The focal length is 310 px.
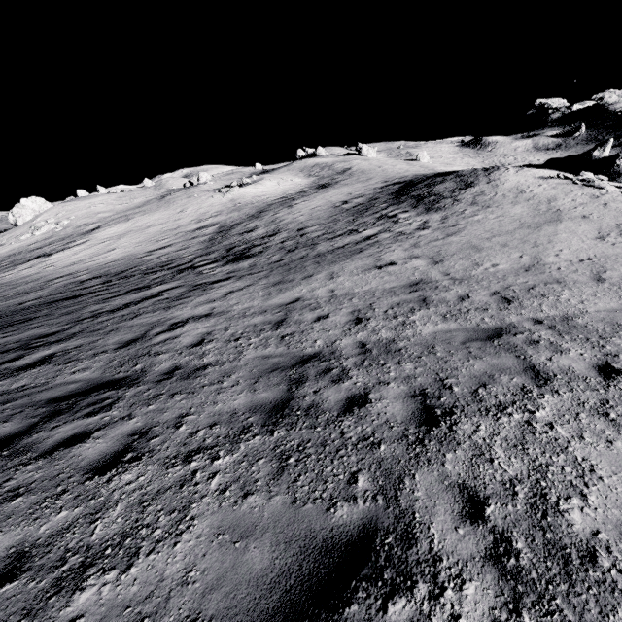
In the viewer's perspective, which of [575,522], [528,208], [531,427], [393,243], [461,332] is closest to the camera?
[575,522]

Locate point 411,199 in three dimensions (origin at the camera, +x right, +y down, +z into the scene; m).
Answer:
(7.58, -8.39, 23.44)

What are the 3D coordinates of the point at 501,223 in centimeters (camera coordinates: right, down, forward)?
(954, -442, 1562)

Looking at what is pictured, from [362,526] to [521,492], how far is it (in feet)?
5.19

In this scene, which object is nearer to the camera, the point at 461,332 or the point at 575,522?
the point at 575,522

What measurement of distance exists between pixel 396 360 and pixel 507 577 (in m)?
3.83

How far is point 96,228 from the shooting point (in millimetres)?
35469

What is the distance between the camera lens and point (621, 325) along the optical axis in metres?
6.61

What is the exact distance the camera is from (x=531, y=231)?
45.3 feet

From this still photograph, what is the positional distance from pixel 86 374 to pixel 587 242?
1694 cm

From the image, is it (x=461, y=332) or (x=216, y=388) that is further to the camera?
(x=461, y=332)

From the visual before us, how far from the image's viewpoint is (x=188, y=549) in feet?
8.98

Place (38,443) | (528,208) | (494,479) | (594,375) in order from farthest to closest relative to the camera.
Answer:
(528,208)
(594,375)
(38,443)
(494,479)

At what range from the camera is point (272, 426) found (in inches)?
172

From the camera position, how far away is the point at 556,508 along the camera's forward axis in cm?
281

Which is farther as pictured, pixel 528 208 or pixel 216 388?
pixel 528 208

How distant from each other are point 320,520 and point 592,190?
24178mm

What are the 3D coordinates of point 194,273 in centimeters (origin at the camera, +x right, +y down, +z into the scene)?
(-615, -198, 1647)

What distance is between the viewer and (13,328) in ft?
37.0

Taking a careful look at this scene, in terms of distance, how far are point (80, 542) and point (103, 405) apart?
2.98 m

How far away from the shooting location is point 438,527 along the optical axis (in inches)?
106

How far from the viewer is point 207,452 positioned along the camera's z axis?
3.96 meters

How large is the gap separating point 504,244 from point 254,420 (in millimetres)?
13007
